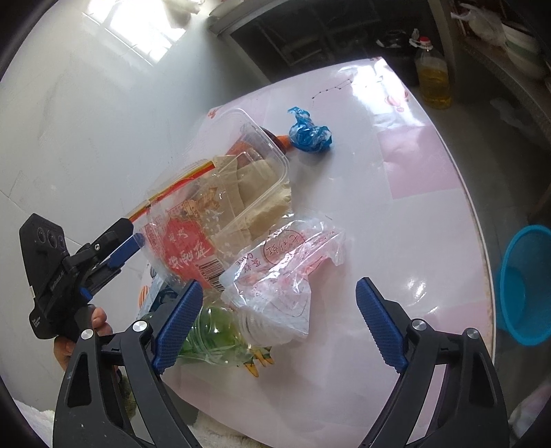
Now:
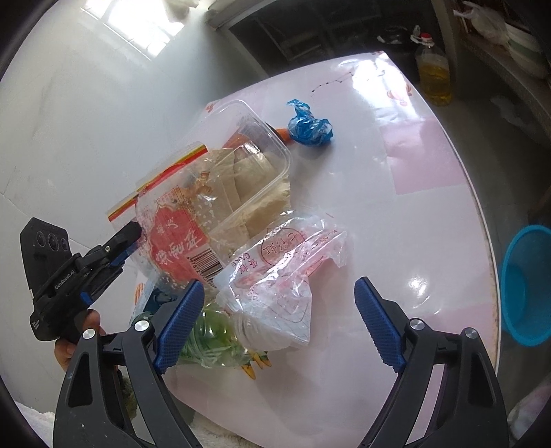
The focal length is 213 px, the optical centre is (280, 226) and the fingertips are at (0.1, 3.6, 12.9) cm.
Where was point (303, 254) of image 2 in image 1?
[303, 254]
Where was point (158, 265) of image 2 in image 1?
[171, 268]
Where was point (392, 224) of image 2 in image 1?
[388, 226]
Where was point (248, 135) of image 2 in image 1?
[250, 142]
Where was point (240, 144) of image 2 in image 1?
[243, 150]
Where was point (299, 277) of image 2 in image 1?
[299, 276]
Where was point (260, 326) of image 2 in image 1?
[263, 320]
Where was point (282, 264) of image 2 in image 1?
[283, 264]
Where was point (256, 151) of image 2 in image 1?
[258, 158]
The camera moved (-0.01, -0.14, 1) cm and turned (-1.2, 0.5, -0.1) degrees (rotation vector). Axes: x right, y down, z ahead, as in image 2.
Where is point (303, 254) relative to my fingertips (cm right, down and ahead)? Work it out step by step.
Same point in image 1: (303, 254)
Lens distortion: small
Without the rotation = (303, 254) rotated by (1.2, -0.5, 0.1) degrees = (301, 249)
Disparity in y = 249 - 254 = -5 px, too small to triangulate
Estimated depth ≈ 15.8 cm
Right of the camera = (x - centre x) * depth / focal length = (303 - 280) * 15.8 / 213 = 1.7 cm
Down from the camera = (y - centre y) * depth / focal length = (254 - 226) * 15.8 / 213 = 2.1 cm
From the fingertips = (right, down, depth) - fingertips = (1.7, 2.1, 15.8) - (0.1, 3.6, 12.9) = (1.6, -1.5, 2.9) cm
Between the fingers? no
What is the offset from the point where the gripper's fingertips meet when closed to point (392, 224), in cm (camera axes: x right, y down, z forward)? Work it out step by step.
Same point in image 1: (388, 226)
Lens distortion: too large to triangulate
Estimated depth ≈ 16.3 cm
Right of the camera ≈ 9.4 cm
Down from the camera ≈ -0.2 cm
From the fingertips = (right, down, depth) - fingertips = (9.4, -0.2, 16.3) - (0.1, 3.6, 12.9) = (9.3, -3.8, 3.4) cm
Between the fingers? no
